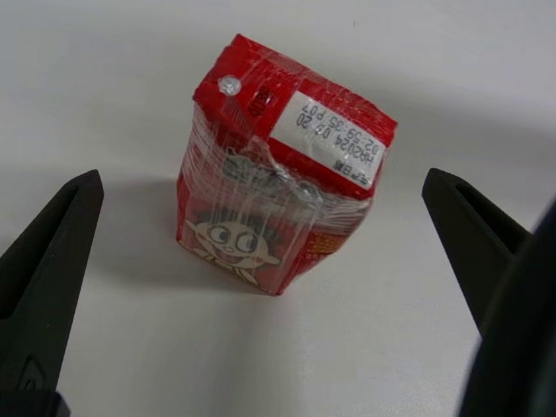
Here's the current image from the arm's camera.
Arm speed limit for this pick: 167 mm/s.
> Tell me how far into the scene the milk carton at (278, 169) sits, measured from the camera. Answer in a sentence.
The camera is separated from the milk carton at (278, 169) by 0.101 metres.
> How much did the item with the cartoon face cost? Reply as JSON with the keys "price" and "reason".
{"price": null, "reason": "The photo can't show what it cost."}
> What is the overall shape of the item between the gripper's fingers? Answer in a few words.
Roughly a rectangular box
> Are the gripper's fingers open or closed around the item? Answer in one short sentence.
The fingers are open, with a gap on both sides of the item.
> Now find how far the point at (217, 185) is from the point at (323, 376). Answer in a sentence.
Measured in 3D, the distance from the point at (323, 376) to the point at (217, 185) is 0.087 metres.
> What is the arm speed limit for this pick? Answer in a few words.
167 mm/s
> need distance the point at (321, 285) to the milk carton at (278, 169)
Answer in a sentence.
The straight-line distance between the point at (321, 285) and the milk carton at (278, 169) is 0.088 metres.
